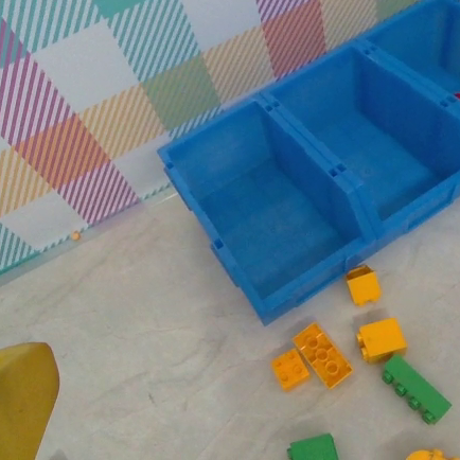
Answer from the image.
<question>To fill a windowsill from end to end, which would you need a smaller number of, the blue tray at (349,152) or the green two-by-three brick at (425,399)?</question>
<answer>the blue tray</answer>
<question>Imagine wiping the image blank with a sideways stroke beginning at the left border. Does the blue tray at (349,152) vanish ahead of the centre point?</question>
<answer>no</answer>
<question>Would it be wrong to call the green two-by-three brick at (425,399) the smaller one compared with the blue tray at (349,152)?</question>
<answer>no</answer>
